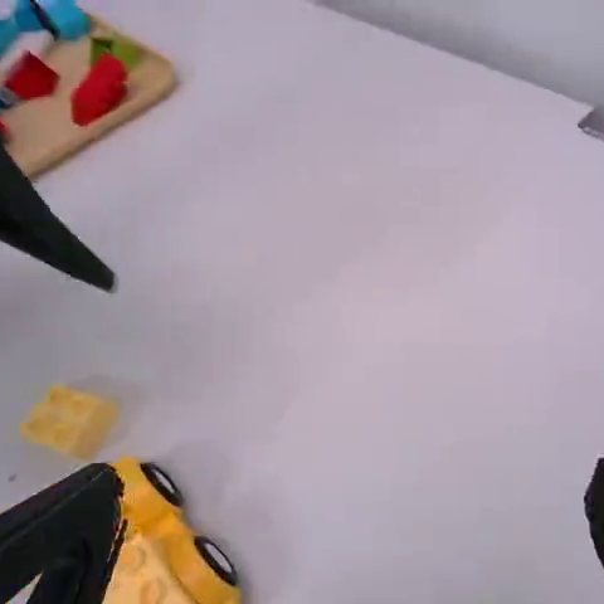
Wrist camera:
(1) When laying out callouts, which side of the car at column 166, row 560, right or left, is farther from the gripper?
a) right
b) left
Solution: b) left
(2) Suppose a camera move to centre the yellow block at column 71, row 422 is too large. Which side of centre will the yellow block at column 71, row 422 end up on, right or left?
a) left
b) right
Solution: b) right
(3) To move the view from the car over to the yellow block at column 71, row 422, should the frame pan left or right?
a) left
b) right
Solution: a) left
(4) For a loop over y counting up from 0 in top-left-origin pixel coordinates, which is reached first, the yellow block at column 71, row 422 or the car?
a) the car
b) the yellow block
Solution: b) the yellow block
